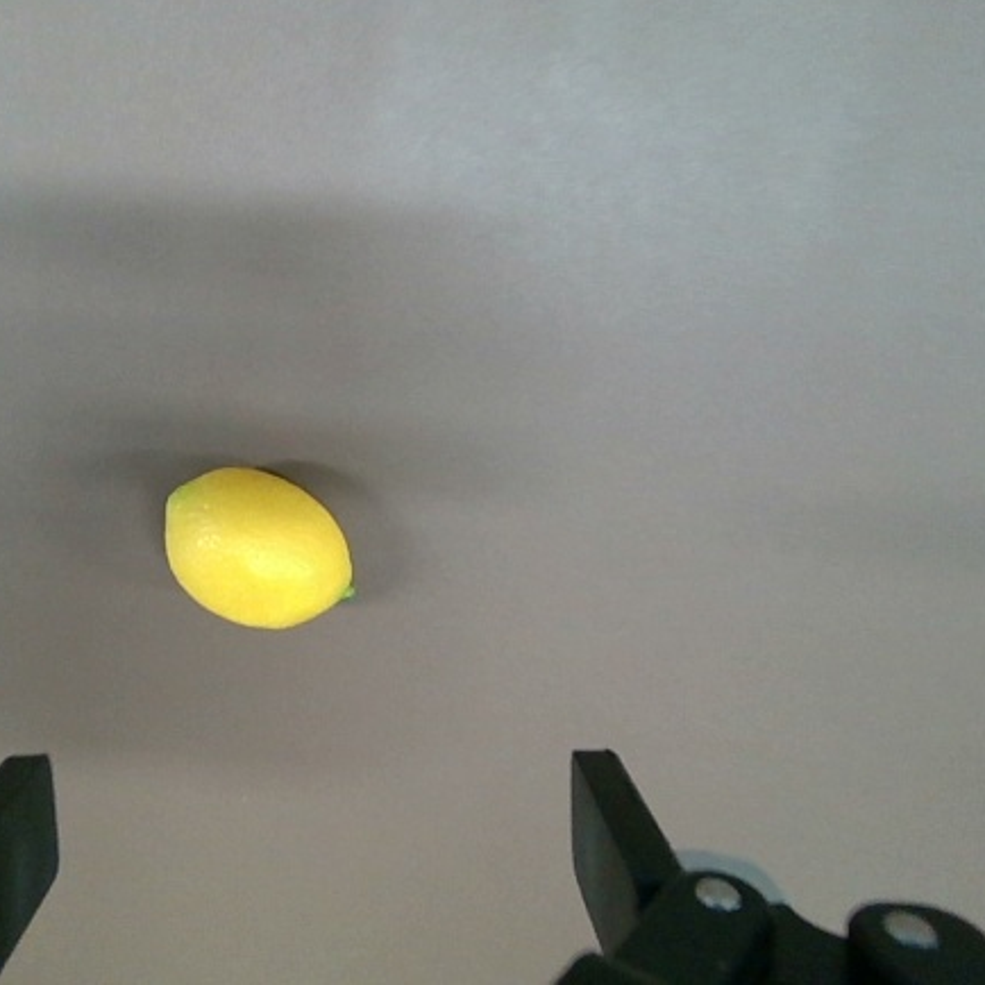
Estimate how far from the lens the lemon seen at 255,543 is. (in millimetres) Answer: 348
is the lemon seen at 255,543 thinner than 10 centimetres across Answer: yes
